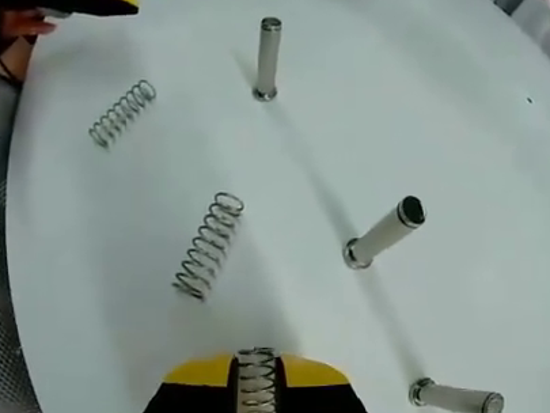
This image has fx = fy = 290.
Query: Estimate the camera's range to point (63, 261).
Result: 12.5 cm
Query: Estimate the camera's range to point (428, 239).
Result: 15.5 cm
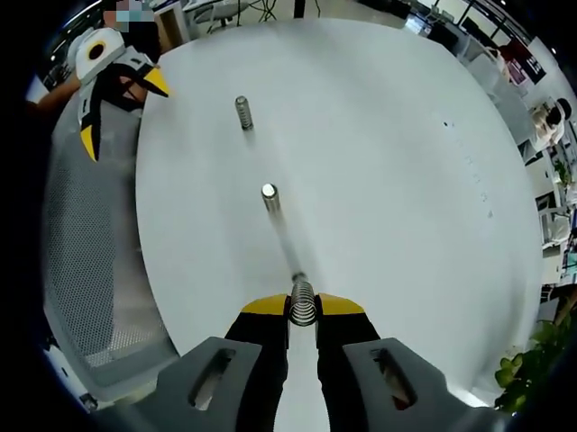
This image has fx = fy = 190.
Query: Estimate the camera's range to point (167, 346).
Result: 17.2 cm
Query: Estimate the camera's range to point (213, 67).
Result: 27.5 cm
